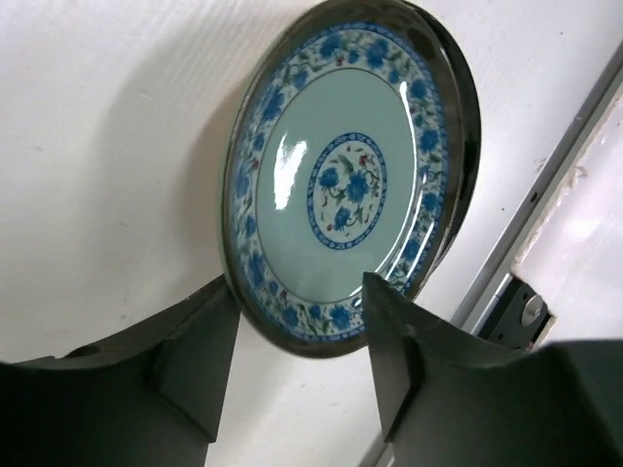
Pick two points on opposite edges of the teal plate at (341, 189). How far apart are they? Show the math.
Real size ~ 13.6 cm
Opposite edges: (296, 353), (383, 23)
Size in pixels = sqrt((383 - 296)**2 + (353 - 23)**2) = 341 px
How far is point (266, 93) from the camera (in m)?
0.130
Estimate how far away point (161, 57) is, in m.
0.136
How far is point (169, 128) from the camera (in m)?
0.145
